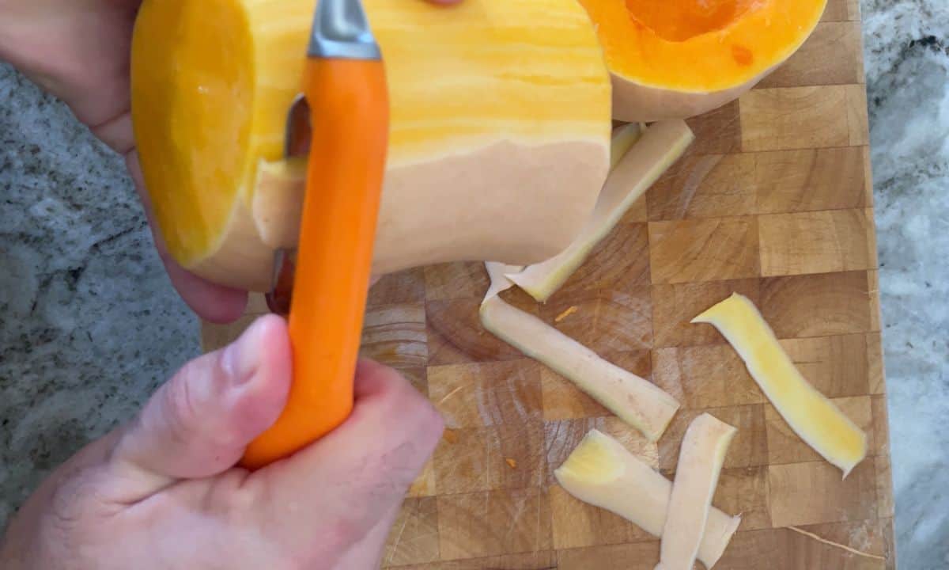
Q: I'd like to know the width of the orange peeler handle seen at (332, 248). [cm] No need to be exact.
A: Approximately 2 cm.
Q: what length is the pale yellow peel seen at (578, 362)
[cm] No need to be exact.
A: Roughly 9 cm.
Q: How long is the orange peeler handle seen at (332, 248) at its longest point, in cm? No need to be exact.
A: close to 10 cm
